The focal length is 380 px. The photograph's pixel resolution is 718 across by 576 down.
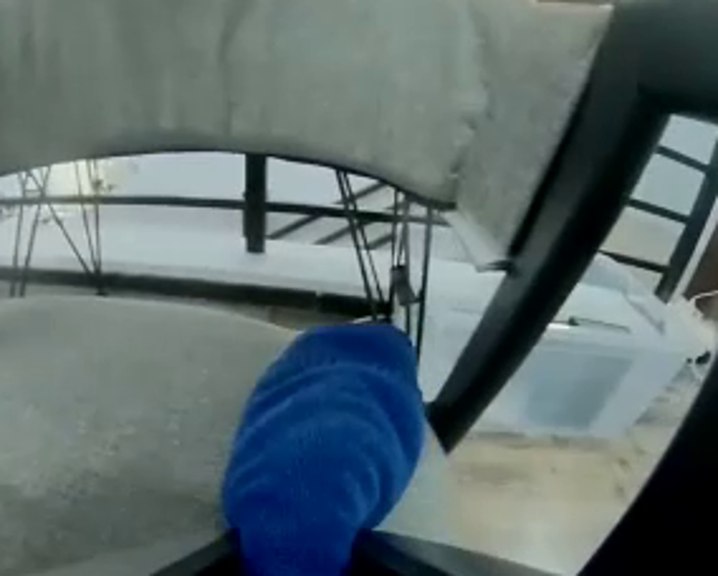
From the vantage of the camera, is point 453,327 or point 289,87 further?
point 453,327

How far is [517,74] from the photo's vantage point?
15.4 centimetres

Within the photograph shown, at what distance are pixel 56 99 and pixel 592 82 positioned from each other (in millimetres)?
360

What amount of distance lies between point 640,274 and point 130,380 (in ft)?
4.63

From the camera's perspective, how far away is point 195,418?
0.509ft

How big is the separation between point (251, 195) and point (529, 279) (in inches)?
38.55

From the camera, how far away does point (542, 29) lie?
0.14 metres

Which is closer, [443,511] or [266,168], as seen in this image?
[443,511]

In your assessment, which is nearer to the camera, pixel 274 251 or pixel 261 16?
pixel 261 16

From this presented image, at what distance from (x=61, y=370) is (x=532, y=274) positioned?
0.782 ft

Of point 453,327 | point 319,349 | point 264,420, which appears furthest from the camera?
point 453,327

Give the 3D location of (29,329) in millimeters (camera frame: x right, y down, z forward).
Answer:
(-216, 21, 196)

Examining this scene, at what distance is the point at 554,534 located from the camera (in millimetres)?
557

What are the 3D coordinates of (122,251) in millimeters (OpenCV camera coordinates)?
(-739, -135, 1073)

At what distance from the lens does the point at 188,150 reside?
11.73 inches

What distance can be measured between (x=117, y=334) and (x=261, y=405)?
15.0 centimetres

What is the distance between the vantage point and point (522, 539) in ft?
1.78

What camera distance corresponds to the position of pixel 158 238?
1168 millimetres

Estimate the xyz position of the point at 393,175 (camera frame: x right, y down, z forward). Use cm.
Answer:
(2.2, -7.1, 24.1)

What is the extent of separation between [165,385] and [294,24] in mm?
255

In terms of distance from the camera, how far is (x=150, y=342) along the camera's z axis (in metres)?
0.20

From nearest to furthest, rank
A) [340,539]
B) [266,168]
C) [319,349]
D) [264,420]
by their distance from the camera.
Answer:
[340,539] → [264,420] → [319,349] → [266,168]

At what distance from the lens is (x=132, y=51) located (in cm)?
25.5
